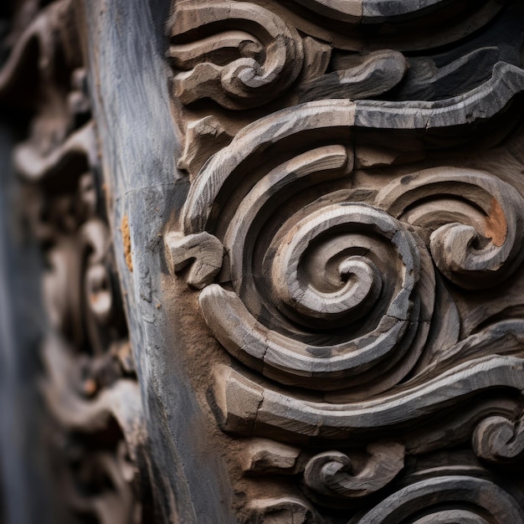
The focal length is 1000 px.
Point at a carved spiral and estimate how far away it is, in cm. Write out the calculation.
Pixel: (315, 284)
Endpoints: (190, 201), (418, 351)
Size in the image = sqrt((418 - 190)^2 + (351 - 201)^2) = 273 px
Actual size: about 20.0 cm
Depth = focal length * actual size / size in the image = 1000 * 20.0 / 273 = 73.3 cm
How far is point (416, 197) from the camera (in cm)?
75.1
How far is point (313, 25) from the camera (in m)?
0.765
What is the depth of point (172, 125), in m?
0.747
